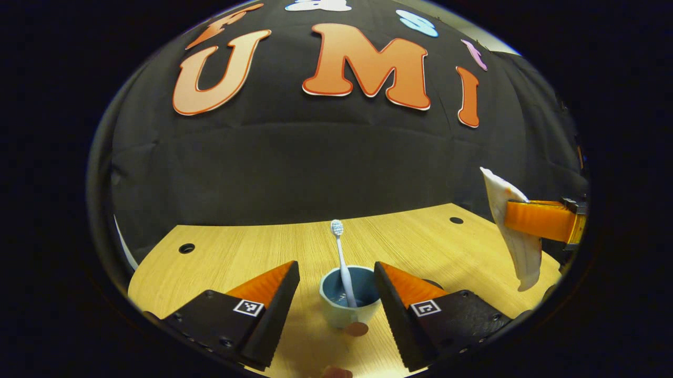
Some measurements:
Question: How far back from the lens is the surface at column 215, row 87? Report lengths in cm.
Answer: 25.7 cm

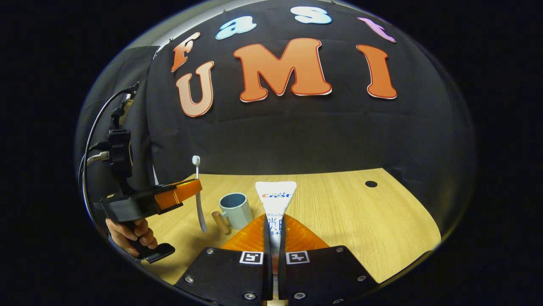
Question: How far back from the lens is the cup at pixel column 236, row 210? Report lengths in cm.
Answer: 28.1 cm

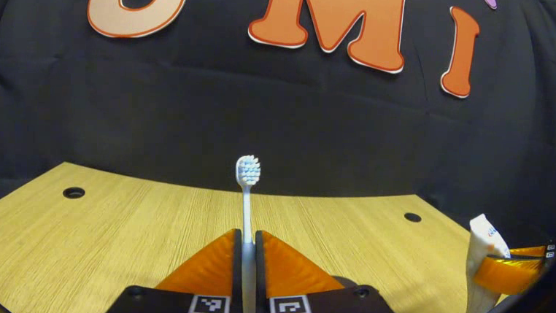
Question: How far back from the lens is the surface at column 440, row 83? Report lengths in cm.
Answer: 52.8 cm

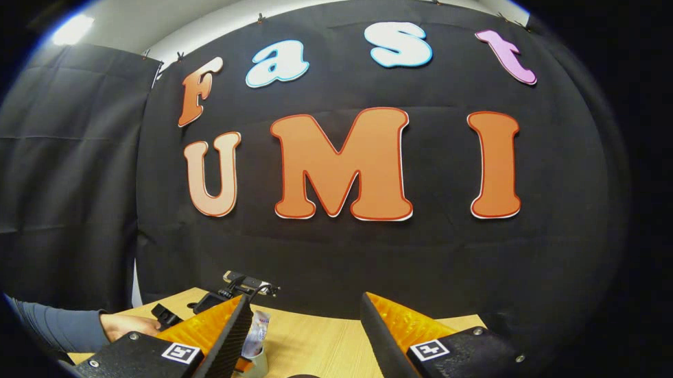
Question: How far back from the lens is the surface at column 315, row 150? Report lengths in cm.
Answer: 54.3 cm

